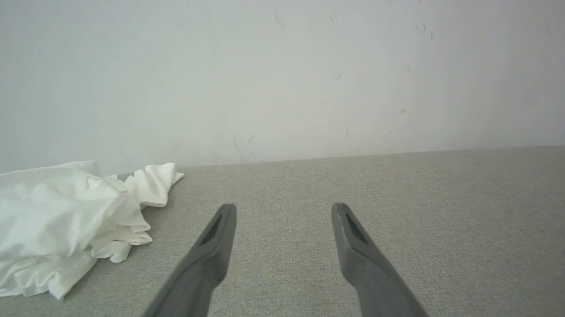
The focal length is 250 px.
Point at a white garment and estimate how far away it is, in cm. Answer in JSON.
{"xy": [58, 217], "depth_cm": 23.1}
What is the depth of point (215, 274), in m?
0.077
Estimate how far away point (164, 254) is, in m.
0.281
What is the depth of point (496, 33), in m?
0.481
